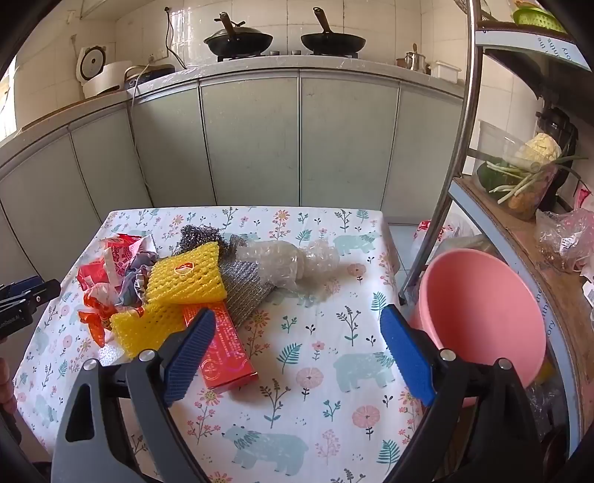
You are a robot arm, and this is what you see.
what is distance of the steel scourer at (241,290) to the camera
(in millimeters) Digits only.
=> 238
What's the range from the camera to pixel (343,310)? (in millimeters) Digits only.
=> 227
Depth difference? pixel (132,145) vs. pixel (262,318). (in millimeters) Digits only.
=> 559
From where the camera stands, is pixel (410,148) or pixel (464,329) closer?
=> pixel (464,329)
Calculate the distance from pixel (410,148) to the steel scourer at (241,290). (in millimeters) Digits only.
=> 947
